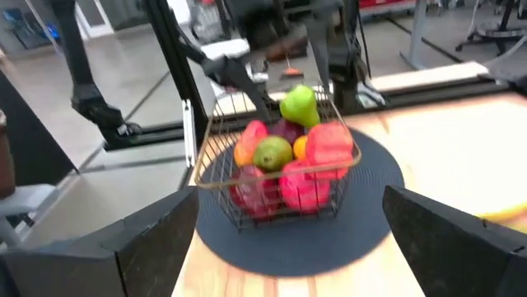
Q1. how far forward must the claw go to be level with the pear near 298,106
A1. 393 mm.

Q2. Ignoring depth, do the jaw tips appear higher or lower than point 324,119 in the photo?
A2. Lower.

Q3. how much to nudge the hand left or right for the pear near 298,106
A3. 51 mm to the right.

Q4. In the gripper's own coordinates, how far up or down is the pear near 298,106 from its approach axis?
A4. 42 mm down.

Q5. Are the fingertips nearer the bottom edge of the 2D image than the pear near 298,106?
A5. Yes.

